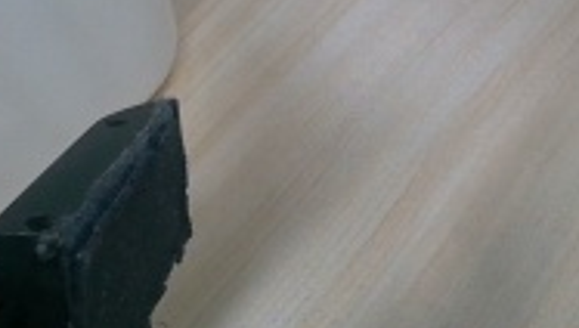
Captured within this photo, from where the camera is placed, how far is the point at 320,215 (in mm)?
165

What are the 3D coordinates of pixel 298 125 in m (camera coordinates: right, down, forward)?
(0.003, -0.010, 0.176)

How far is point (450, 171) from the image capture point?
0.17 metres

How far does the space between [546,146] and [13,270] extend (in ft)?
0.45

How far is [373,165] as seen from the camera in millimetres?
169

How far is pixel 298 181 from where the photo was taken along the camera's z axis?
0.555 ft

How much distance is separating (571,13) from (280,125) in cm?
9.0

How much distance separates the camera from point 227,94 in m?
0.18

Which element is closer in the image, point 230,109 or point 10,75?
point 10,75

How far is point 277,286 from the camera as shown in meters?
0.16

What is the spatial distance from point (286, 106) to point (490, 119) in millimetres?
54

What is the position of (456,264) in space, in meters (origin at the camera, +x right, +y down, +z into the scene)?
(0.039, 0.023, 0.156)

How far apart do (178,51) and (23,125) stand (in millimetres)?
53

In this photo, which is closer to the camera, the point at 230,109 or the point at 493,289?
the point at 493,289

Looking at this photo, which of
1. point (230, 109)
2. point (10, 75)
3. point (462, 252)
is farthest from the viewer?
point (230, 109)

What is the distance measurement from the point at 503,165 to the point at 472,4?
2.03 inches

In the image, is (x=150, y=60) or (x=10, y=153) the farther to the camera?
(x=150, y=60)

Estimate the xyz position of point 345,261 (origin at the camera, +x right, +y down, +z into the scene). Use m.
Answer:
(0.013, 0.023, 0.159)

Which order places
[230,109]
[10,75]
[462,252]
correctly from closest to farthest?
[10,75], [462,252], [230,109]

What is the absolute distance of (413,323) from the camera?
0.15 metres

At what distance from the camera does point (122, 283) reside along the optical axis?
78 millimetres

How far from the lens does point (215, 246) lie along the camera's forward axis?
6.45 inches
